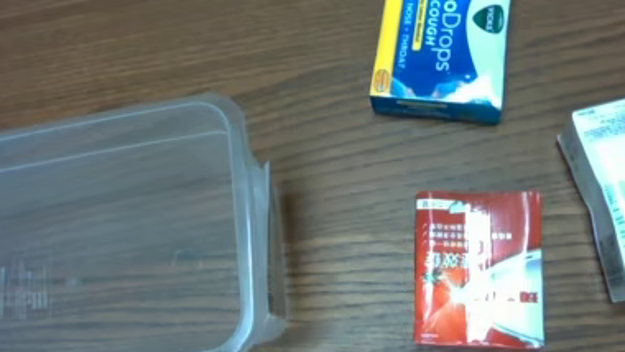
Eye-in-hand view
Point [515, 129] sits 13.3 in from the camera.
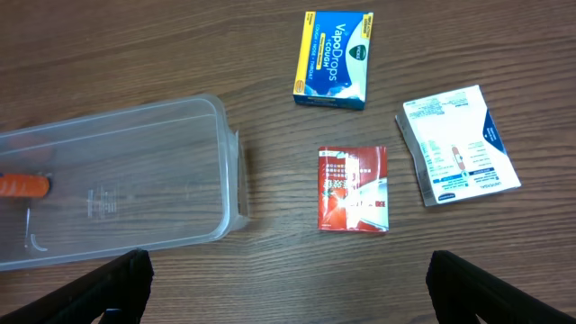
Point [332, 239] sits 12.5 in from the camera.
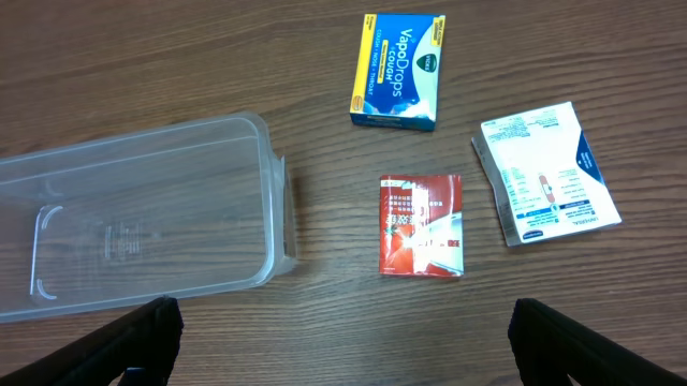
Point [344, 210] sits 13.4 in from the camera.
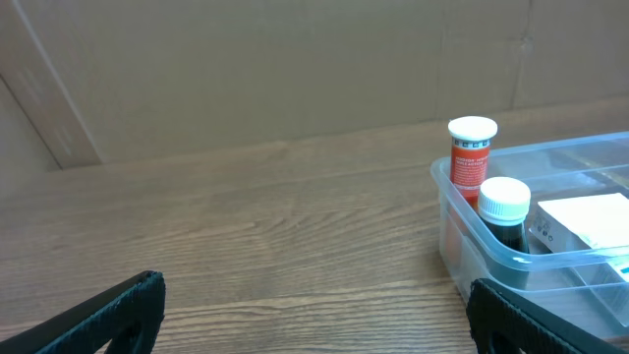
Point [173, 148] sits 24.5 in from the camera.
